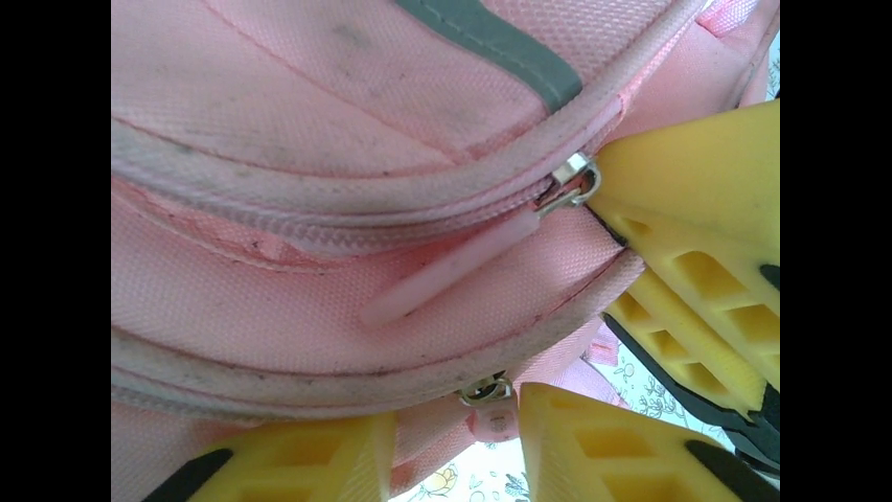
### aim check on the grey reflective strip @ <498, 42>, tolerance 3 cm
No.

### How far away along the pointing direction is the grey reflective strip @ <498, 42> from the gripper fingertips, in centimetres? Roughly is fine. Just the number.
1

